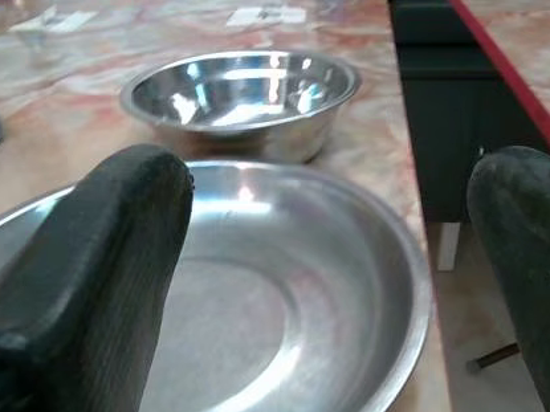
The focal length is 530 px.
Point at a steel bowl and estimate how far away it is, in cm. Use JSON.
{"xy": [252, 105], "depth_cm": 37.4}
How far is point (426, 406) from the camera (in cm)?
18.8
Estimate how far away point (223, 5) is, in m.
0.765
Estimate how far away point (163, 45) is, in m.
0.594
